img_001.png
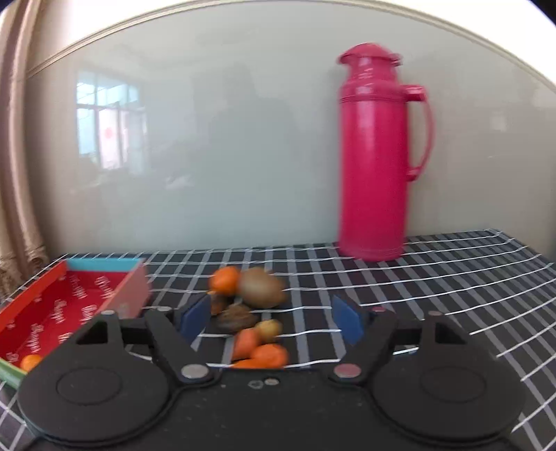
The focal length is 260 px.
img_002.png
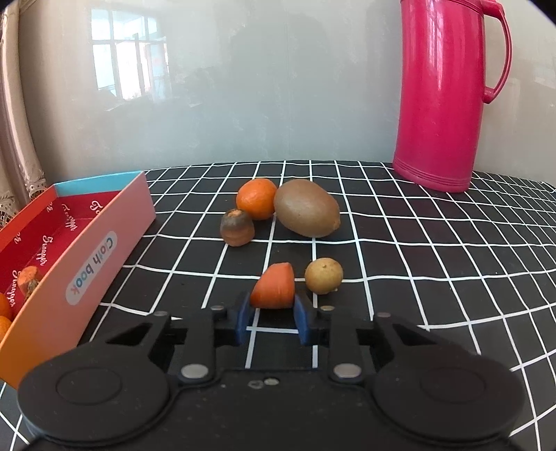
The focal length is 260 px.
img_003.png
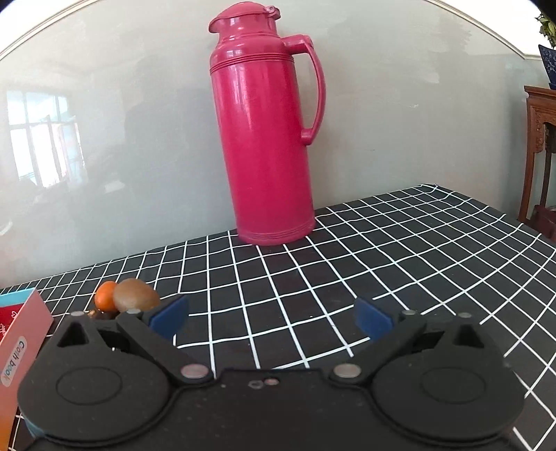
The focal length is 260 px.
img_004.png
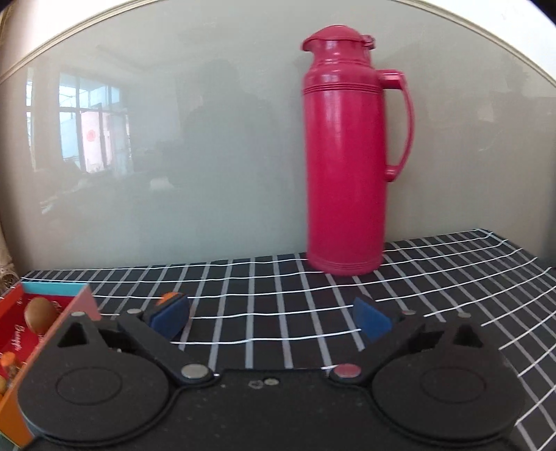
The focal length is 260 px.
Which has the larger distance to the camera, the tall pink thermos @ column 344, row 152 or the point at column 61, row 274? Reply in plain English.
the point at column 61, row 274
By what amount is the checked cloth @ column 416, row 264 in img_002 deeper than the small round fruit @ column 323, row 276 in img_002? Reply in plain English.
3.0 cm farther.
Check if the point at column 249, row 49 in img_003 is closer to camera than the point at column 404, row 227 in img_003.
yes
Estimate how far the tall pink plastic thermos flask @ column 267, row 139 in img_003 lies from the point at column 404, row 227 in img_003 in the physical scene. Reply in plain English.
~25.5 cm
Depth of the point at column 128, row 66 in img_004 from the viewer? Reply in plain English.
Its depth is about 35.5 cm.
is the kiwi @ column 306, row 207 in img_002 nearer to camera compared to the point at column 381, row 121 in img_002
yes
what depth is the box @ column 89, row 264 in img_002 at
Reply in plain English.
Maybe 16.4 cm.
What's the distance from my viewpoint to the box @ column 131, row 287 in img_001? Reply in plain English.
Approximately 29.4 cm.
